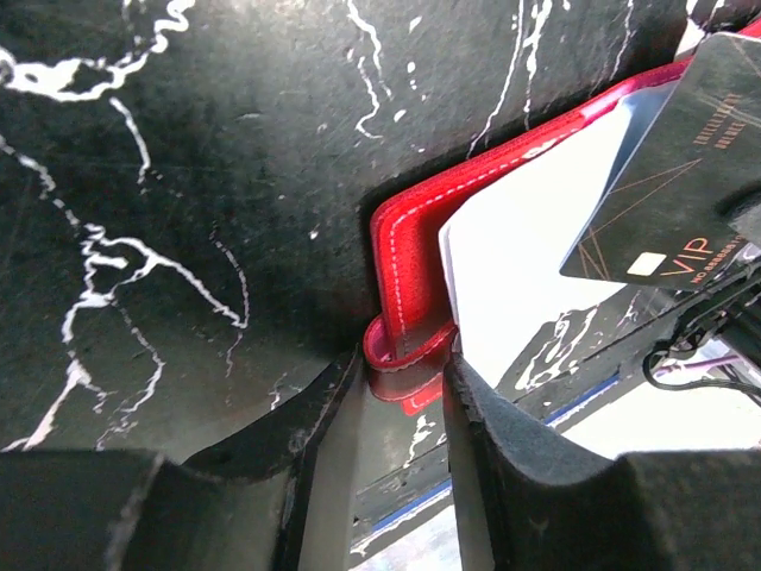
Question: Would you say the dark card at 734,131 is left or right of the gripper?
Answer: Right.

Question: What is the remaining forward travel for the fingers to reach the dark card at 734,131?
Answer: 0.031 metres.

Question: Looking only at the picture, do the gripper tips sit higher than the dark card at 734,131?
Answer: No.

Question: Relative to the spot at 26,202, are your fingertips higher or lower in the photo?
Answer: Lower.

